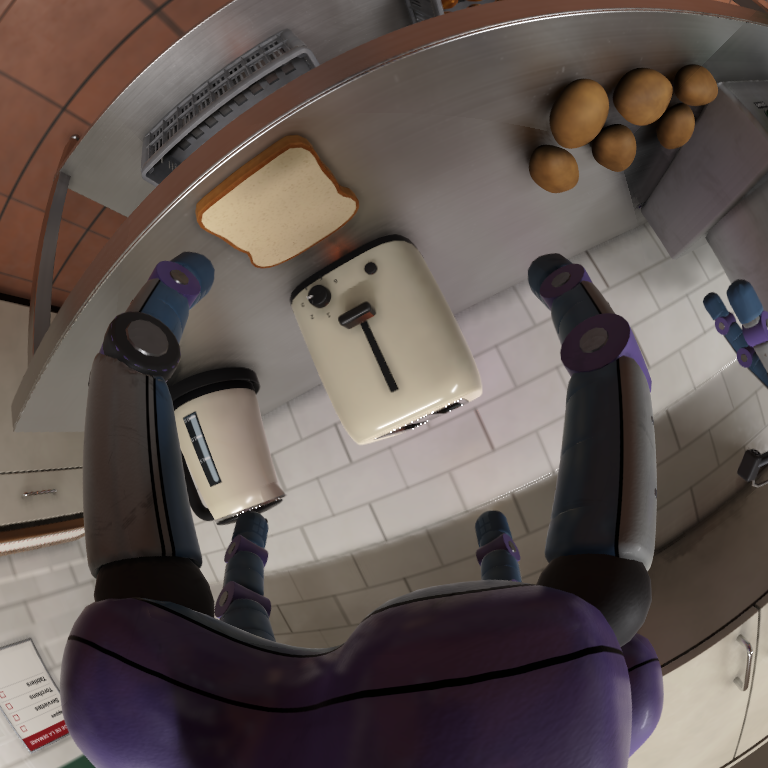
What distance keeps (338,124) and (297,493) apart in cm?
78.4

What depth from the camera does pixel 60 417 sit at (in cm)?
34.6

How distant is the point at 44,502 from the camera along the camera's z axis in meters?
0.63

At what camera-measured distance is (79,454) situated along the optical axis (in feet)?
2.71

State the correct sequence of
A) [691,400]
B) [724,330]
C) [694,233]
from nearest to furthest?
1. [724,330]
2. [694,233]
3. [691,400]

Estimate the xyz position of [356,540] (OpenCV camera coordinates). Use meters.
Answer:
(-0.065, 0.369, 0.755)

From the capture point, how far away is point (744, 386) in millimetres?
507

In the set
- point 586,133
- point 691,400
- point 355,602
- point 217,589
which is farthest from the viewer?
point 217,589

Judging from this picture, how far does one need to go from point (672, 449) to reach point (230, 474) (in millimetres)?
865

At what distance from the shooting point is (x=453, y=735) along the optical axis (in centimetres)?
1.6

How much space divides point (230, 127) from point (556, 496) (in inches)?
11.10

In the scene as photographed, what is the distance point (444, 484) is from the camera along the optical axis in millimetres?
710

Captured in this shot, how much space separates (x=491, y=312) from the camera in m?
0.71

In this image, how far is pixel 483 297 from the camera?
27.43 inches

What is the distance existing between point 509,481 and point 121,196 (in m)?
1.16

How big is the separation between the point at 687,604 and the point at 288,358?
0.84 m

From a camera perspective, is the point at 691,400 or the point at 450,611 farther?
the point at 691,400

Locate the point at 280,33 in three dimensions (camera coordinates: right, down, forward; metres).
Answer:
(-0.206, -0.699, 0.409)

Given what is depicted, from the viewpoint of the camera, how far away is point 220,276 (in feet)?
0.96

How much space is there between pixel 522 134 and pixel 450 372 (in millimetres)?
249

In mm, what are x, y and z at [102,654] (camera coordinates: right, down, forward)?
(-35, 34, 23)

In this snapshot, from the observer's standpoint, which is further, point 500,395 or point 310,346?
point 500,395

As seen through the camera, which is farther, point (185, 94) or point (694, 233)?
point (185, 94)
